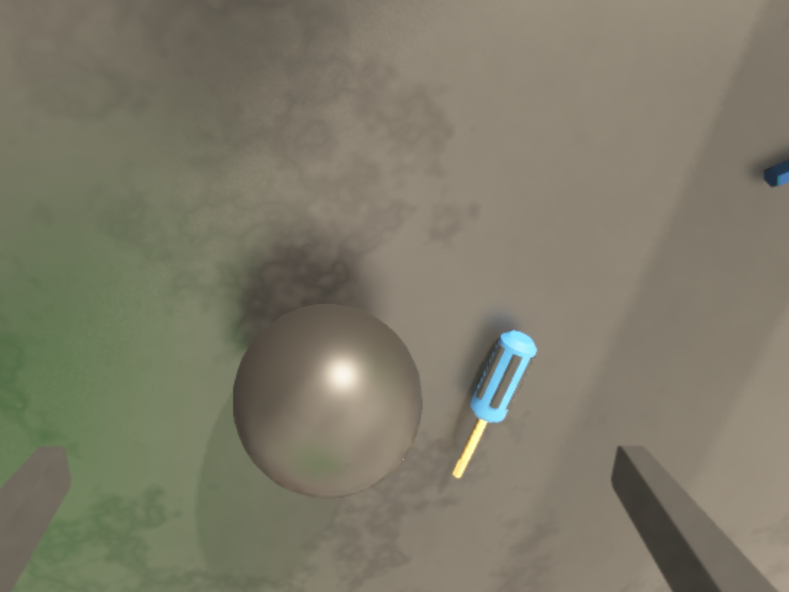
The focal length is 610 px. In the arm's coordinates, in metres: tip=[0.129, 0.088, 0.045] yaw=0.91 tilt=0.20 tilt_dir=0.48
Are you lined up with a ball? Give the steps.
Ball: at (327, 401)
Going straight down, the gripper lands at: (273, 192)
Gap right in the picture ≈ 0.009 m
Gap up in the picture ≈ -0.050 m
Picture right, in the arm's axes = (cos(yaw), sin(yaw)) = (cos(0.91), sin(0.91)) = (0.614, 0.790)
Picture up, in the arm's axes = (-sin(yaw), cos(yaw)) = (-0.790, 0.614)
Move = gap right × picture right + gap up × picture up = 0.009 × (0.614, 0.790) + (-0.050) × (-0.790, 0.614) = (0.045, -0.024) m
New position = tip + move = (0.129, 0.088) + (0.045, -0.024) = (0.174, 0.064) m
Distance to move = √(0.045² + (-0.024)²) = 0.051 m
Lined up (within 0.02 m)? 0.051 ≥ 0.02, so no
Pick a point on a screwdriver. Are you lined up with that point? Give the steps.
Screwdriver: at (498, 387)
Going straight down, the gripper lands at: (273, 192)
Gap right in the picture ≈ 0.092 m
Gap up in the picture ≈ -0.091 m
Picture right, in the arm's axes = (cos(yaw), sin(yaw)) = (cos(0.91), sin(0.91)) = (0.614, 0.790)
Picture up, in the arm's axes = (-sin(yaw), cos(yaw)) = (-0.790, 0.614)
Move = gap right × picture right + gap up × picture up = 0.092 × (0.614, 0.790) + (-0.091) × (-0.790, 0.614) = (0.128, 0.017) m
New position = tip + move = (0.129, 0.088) + (0.128, 0.017) = (0.257, 0.105) m
Distance to move = √(0.128² + 0.017²) = 0.129 m
Lined up (within 0.02 m)? 0.129 ≥ 0.02, so no
